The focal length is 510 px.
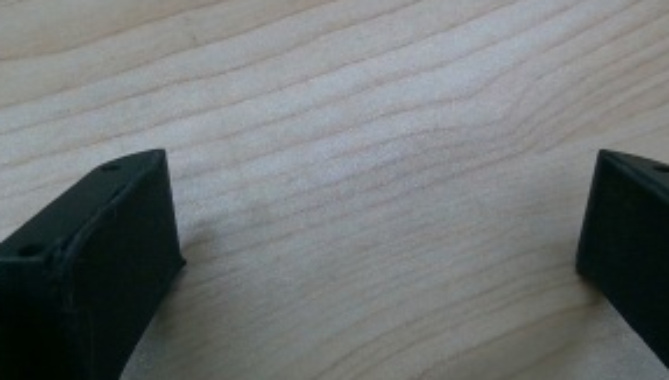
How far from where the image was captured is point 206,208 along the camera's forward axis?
0.11 metres

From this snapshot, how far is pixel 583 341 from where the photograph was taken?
10.0cm

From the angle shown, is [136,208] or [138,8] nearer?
[136,208]

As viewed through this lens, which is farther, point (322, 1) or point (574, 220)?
point (322, 1)

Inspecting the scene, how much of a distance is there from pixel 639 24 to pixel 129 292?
5.45 inches

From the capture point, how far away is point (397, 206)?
11.2 cm

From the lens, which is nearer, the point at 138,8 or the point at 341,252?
the point at 341,252

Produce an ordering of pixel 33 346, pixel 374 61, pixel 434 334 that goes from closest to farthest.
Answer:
pixel 33 346 < pixel 434 334 < pixel 374 61

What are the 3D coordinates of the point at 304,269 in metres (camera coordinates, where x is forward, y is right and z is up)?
(0.106, -0.006, -0.017)

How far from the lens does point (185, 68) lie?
0.416 feet

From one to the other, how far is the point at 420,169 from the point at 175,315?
0.201 ft

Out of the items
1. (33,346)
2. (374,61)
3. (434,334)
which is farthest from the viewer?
(374,61)

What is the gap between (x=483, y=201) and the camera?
11.2cm

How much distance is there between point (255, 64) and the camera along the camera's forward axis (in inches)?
5.01

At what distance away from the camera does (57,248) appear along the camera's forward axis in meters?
0.06

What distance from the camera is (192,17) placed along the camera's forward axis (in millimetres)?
133

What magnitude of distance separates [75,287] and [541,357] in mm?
84

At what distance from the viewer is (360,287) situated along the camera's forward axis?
0.343 ft

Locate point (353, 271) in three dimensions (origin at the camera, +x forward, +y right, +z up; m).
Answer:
(0.106, 0.004, -0.017)

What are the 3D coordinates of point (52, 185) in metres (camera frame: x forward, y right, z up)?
(0.114, -0.063, 0.001)

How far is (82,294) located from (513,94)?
0.10m

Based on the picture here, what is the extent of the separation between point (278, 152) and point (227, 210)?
0.02 m

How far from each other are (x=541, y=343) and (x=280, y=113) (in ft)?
0.25
